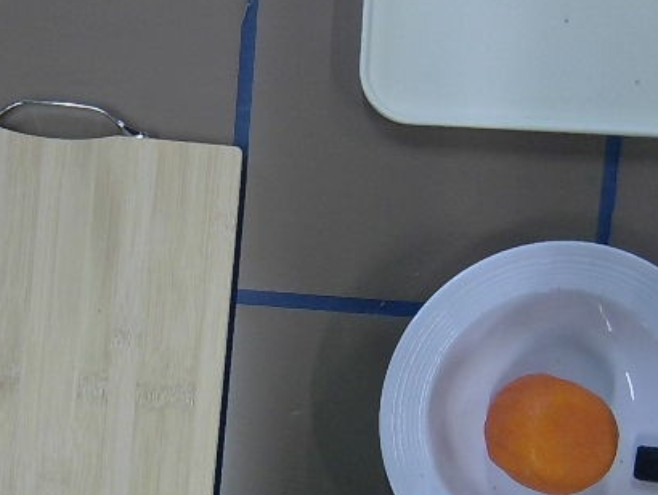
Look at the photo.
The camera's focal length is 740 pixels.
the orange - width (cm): 8
